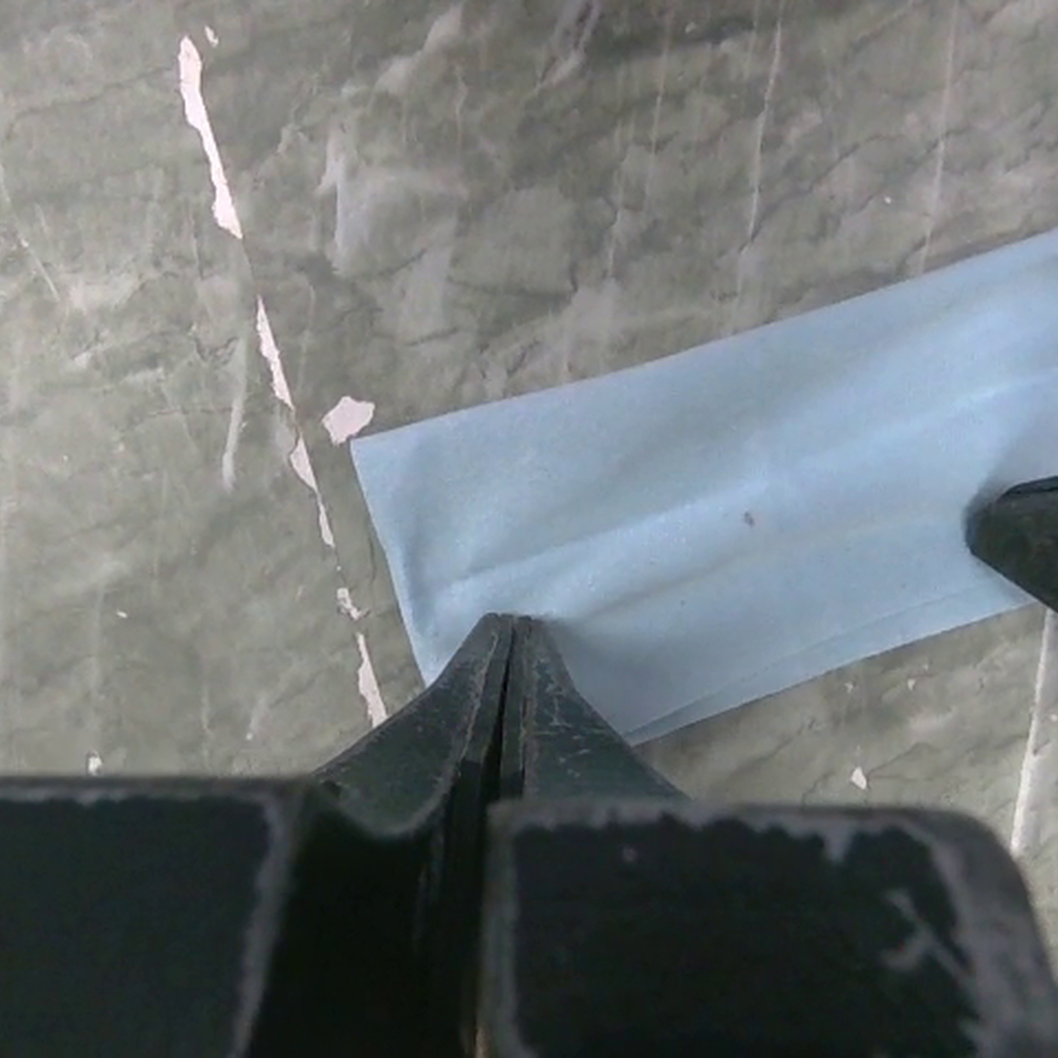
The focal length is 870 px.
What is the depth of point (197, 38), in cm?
13.5
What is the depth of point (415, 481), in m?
0.15
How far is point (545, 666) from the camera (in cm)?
11.7
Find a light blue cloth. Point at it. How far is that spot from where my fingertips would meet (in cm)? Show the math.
Where the fingertips would meet: pixel (558, 643), depth ≈ 14.9 cm
Light blue cloth: pixel (726, 519), depth ≈ 15.7 cm
Ahead = object depth - fingertip depth = 15.7 - 14.9 = 0.8 cm
Right of the fingertips ≈ 3.0 cm
Down from the fingertips ≈ -2.2 cm
Straight-line distance = √(ahead² + right² + down²) = √(0.8² + 3.0² + (-2.2)²) = 3.8 cm
